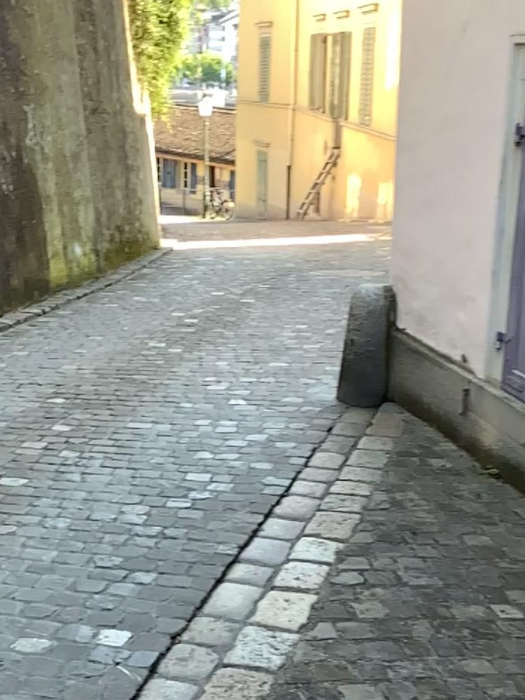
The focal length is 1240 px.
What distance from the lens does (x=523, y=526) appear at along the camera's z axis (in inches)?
163

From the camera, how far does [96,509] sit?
4.25 metres

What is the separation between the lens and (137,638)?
3211 millimetres

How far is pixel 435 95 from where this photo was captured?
199 inches

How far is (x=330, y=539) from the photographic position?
3.93m
